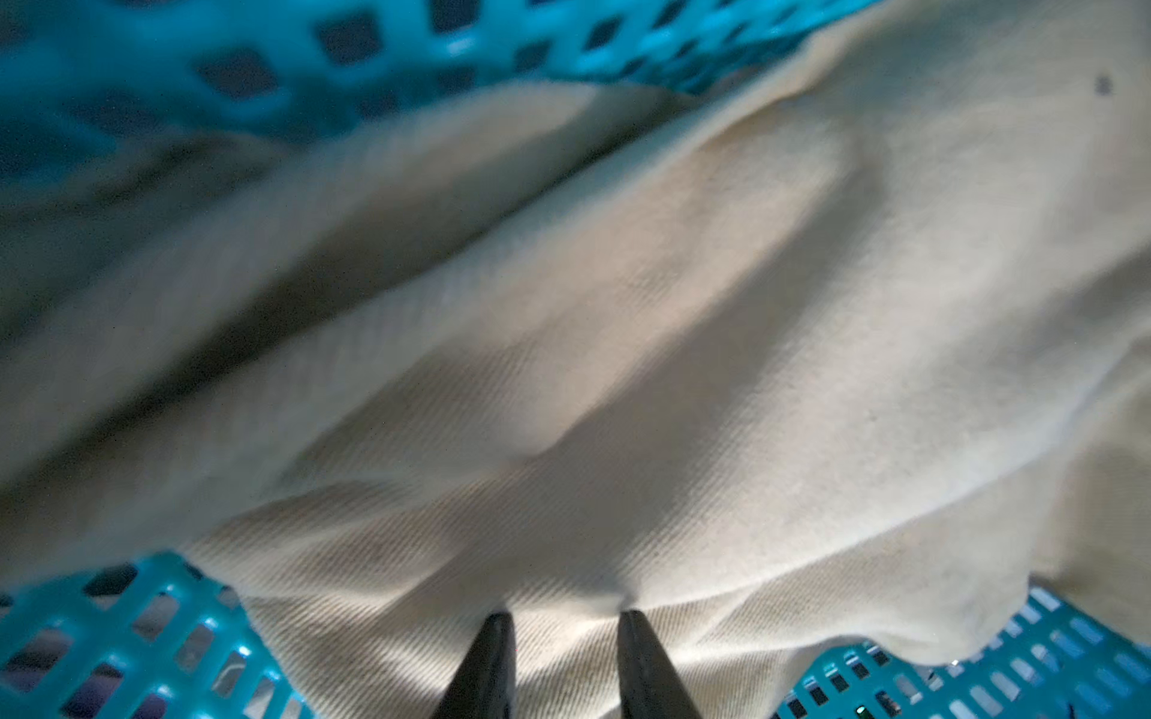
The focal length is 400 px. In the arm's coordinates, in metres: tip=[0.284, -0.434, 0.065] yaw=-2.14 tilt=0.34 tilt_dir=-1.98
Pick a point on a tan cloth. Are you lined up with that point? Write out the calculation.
Tan cloth: pixel (621, 313)
Where the gripper would land: (570, 596)
Error right in the picture ≈ 0.015 m
Error up in the picture ≈ 0.060 m
Picture right, in the arm's axes = (cos(yaw), sin(yaw)) = (cos(-2.14), sin(-2.14)) = (-0.539, -0.842)
Picture up, in the arm's axes = (-sin(yaw), cos(yaw)) = (0.842, -0.539)
Move = error right × picture right + error up × picture up = 0.015 × (-0.539, -0.842) + 0.060 × (0.842, -0.539) = (0.042, -0.045) m
Target = tip + move = (0.284, -0.434) + (0.042, -0.045) = (0.326, -0.479) m
Length of the move = √(0.042² + (-0.045)²) = 0.062 m
Lined up (within 0.02 m)? 0.062 ≥ 0.02, so no
